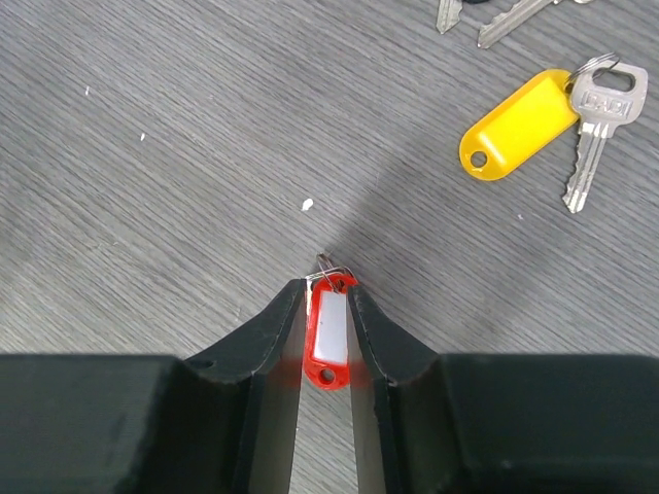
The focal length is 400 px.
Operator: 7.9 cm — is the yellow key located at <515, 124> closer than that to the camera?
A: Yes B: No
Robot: B: No
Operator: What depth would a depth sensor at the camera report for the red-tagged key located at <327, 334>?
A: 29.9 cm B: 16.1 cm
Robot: B: 16.1 cm
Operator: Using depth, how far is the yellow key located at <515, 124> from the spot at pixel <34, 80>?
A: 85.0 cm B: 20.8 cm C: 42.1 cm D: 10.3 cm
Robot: B: 20.8 cm
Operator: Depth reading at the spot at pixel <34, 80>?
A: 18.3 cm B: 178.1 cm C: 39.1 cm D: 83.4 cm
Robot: A: 18.3 cm
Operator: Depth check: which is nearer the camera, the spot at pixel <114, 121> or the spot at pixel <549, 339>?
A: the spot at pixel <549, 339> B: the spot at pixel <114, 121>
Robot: A: the spot at pixel <549, 339>
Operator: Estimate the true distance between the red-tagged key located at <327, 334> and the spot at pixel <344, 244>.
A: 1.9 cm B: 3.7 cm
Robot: B: 3.7 cm
